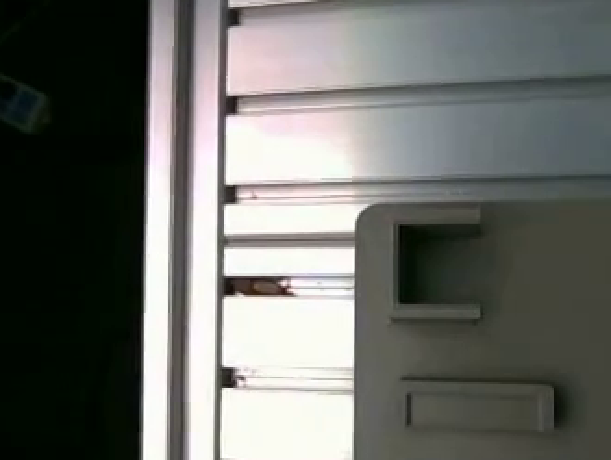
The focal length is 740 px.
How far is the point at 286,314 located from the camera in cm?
30.3

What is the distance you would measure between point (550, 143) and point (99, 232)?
0.788 metres

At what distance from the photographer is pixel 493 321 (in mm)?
279

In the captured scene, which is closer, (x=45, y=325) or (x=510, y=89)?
(x=510, y=89)

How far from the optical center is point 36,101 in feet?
3.331

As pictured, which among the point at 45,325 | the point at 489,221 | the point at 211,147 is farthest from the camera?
the point at 45,325

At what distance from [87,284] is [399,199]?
0.764 m

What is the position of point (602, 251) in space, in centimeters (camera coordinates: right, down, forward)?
(10.9, 0.8, 27.6)

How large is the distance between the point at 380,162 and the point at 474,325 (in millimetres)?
76

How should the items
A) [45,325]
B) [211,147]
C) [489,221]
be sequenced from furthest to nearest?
[45,325], [211,147], [489,221]

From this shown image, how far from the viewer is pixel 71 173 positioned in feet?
3.273

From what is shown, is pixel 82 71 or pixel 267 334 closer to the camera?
pixel 267 334

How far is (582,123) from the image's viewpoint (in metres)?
0.292

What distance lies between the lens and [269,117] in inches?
12.38

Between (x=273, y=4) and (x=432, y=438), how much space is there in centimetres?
19.0

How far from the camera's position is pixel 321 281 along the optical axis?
30.2 centimetres

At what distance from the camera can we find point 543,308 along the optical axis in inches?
10.89

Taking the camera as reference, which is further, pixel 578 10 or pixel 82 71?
pixel 82 71

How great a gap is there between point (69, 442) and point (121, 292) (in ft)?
0.715

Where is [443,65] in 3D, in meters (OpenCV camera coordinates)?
(0.055, -0.065, 0.305)

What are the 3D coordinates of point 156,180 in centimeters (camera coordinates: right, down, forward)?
(-6.4, -2.1, 31.4)

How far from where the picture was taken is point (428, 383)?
0.894 feet

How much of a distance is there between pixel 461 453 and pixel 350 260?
0.284ft
